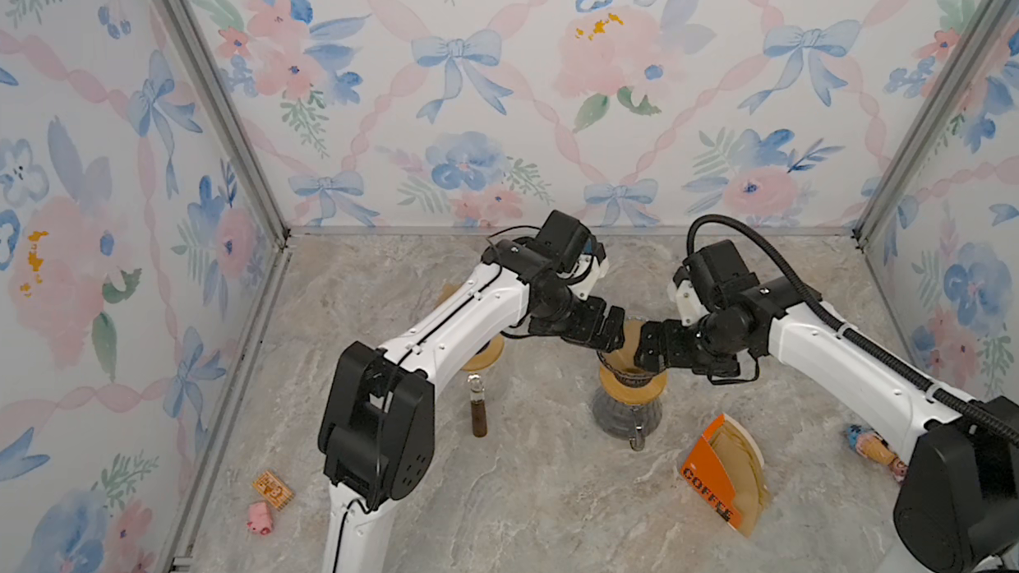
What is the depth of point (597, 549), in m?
0.85
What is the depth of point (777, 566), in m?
0.84
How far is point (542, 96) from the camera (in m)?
1.06
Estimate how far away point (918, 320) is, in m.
1.12
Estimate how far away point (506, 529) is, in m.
0.87
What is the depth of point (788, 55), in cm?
100.6
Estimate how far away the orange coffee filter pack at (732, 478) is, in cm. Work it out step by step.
Endpoints: (706, 504), (759, 452)
Actual size ≈ 10.8 cm
Size in pixels = sqrt((759 - 706)^2 + (504 - 452)^2) = 74 px
Focal length ≈ 610 px
Depth = focal length * actual size / size in pixels = 610 * 10.8 / 74 = 89.0 cm
